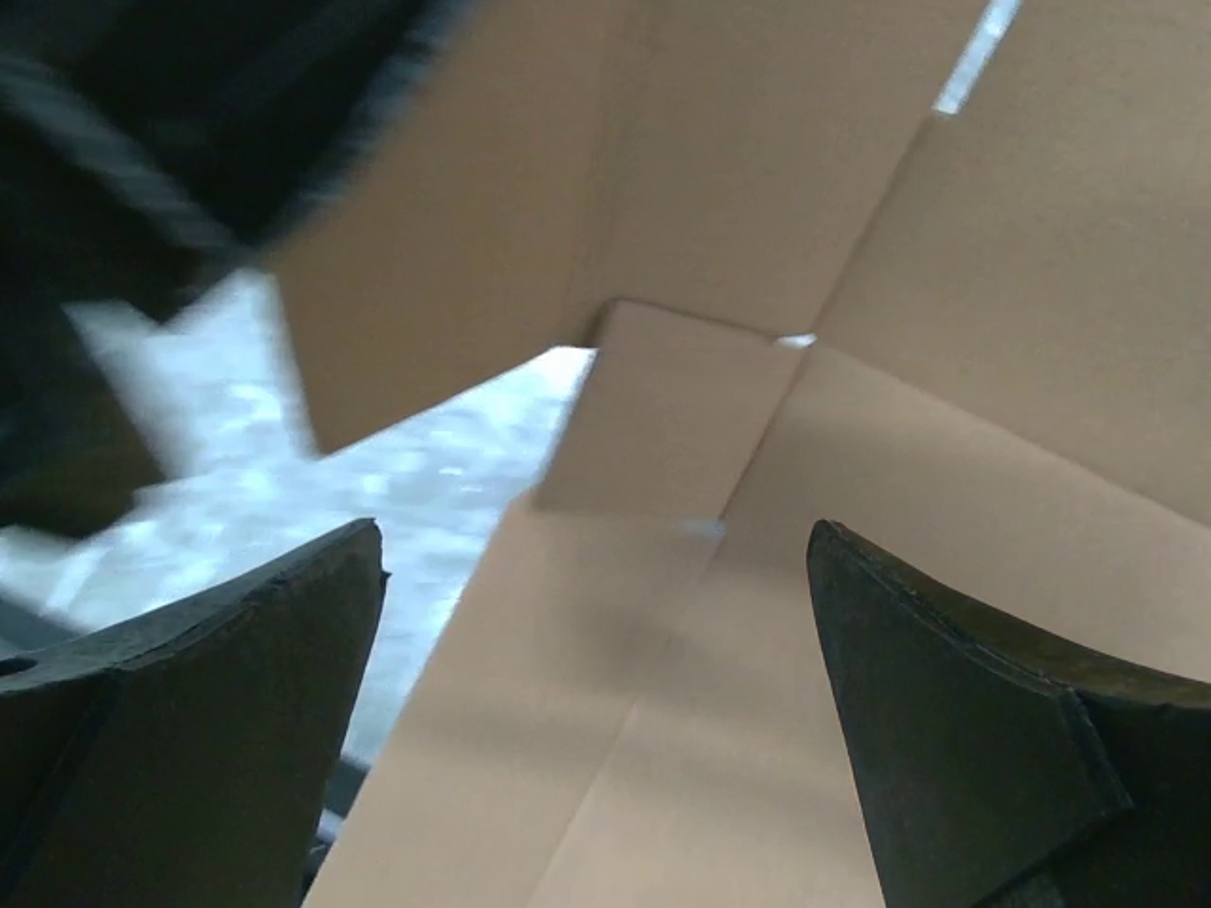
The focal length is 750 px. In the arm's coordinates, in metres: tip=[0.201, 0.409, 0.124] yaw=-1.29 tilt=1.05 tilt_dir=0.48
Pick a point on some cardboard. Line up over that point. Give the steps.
Cardboard: at (536, 757)
Going straight down, the gripper lands at: (593, 542)
Offset right in the image: about -0.047 m
Offset up in the image: about -0.063 m
Image right, in the arm's axes = (cos(yaw), sin(yaw)) = (cos(-1.29), sin(-1.29)) = (0.277, -0.961)
Image up, in the arm's axes = (-sin(yaw), cos(yaw)) = (0.961, 0.277)
Move = offset right * image right + offset up * image up = -0.047 * (0.277, -0.961) + (-0.063) * (0.961, 0.277) = (-0.074, 0.028) m
Goal = tip + move = (0.201, 0.409) + (-0.074, 0.028) = (0.127, 0.437) m
Distance to move = sqrt((-0.074)^2 + 0.028^2) = 0.079 m
Lined up before moving (within 0.02 m)? 0.079 >= 0.02, so no
